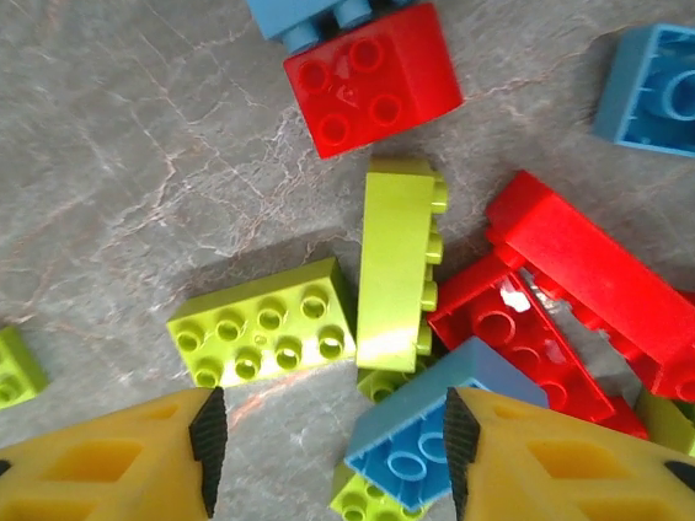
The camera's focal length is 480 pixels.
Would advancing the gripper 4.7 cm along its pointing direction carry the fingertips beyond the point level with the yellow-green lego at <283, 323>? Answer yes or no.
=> No
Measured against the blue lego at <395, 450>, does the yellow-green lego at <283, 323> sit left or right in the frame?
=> Left
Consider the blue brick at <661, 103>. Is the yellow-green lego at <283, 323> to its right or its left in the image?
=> Left
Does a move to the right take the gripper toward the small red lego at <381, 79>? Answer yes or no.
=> Yes
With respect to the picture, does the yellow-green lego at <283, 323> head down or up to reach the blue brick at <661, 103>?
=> Up
